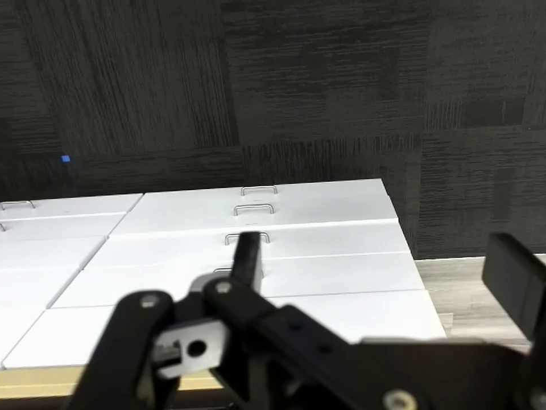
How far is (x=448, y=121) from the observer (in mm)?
1350

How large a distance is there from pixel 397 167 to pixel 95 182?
108.2cm

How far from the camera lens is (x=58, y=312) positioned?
0.88 m

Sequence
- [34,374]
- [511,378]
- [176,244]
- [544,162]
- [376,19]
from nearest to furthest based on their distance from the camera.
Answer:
[511,378] → [34,374] → [176,244] → [376,19] → [544,162]

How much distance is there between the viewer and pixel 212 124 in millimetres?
1419

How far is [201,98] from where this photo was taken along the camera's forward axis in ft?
4.53

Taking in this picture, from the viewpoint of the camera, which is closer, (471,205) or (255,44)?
(255,44)

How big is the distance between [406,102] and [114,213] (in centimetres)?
98.9

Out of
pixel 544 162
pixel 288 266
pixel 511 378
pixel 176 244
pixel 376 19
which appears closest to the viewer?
pixel 511 378

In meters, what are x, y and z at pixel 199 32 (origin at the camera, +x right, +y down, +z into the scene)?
(-0.222, -0.525, 1.290)

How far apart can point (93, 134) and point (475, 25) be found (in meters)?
1.28

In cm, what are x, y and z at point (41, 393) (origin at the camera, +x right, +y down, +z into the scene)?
(-38.3, 31.2, 71.5)

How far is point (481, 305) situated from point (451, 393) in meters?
1.82

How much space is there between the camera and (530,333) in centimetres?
12.7

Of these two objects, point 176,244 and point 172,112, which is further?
point 172,112

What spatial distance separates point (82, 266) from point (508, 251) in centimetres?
107.4

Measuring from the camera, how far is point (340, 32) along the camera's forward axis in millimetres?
1257

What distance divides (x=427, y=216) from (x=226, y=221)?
0.77 metres

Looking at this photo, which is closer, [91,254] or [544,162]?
[91,254]

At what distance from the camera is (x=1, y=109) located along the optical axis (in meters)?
1.46

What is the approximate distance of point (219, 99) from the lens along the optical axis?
54.30 inches

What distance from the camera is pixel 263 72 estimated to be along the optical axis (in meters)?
1.33

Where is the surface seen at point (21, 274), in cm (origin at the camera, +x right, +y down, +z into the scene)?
(-60.3, 16.7, 104.1)
